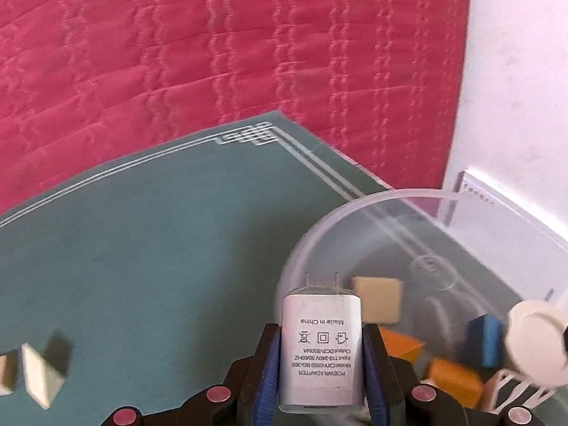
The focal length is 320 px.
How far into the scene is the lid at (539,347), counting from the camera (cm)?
16.5 centimeters
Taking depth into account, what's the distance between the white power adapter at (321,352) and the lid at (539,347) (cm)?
15.2 centimeters
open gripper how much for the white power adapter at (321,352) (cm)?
2.9 centimeters
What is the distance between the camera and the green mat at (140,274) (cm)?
22.9 centimeters
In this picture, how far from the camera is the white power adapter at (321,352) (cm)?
10.7 centimeters
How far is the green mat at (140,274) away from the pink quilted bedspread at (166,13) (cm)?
34.2 centimeters
